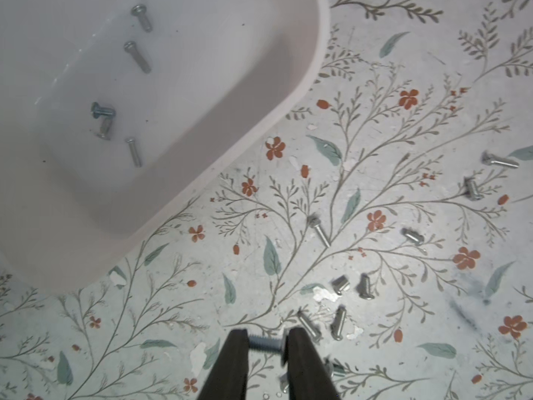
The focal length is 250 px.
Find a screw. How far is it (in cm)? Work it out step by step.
Location: (340, 315)
Endpoints: (335, 339), (340, 305)
Span in pixels = sqrt((340 - 335)^2 + (339 - 305)^2) = 34 px
True span ≈ 2.6 cm
Distance = focal length * true span / span in pixels = 250 * 2.6 / 34 = 19.1 cm
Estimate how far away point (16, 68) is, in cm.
17.8
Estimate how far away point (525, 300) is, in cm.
19.2
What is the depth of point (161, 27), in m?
0.189
